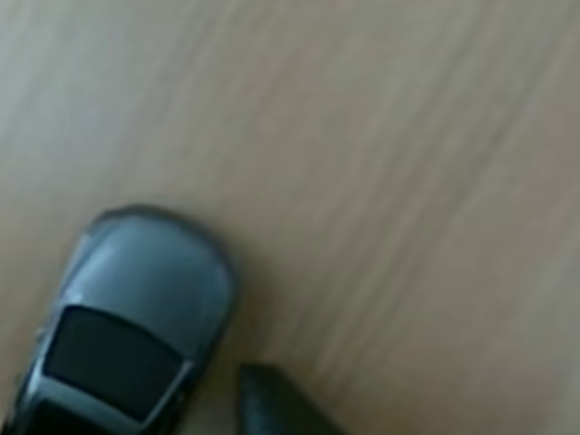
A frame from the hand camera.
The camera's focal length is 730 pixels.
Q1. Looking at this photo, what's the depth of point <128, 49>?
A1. 96 millimetres

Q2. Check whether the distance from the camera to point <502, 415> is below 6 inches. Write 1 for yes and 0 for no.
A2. 1

